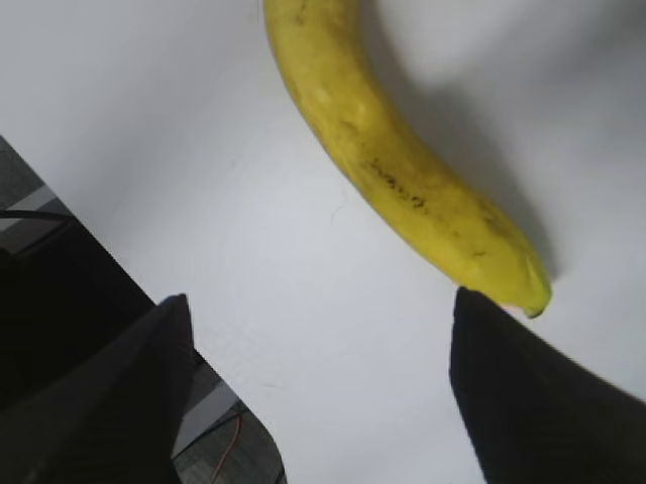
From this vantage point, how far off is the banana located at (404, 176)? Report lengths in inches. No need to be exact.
Estimated at 7 inches.
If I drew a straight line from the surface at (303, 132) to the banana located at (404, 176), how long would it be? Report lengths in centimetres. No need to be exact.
Close to 8 centimetres.
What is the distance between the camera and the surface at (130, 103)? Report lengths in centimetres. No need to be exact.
About 27 centimetres from the camera.
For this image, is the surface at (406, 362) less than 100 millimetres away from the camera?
no
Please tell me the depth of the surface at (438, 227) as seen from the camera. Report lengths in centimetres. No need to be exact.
Close to 19 centimetres.
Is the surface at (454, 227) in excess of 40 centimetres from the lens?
no
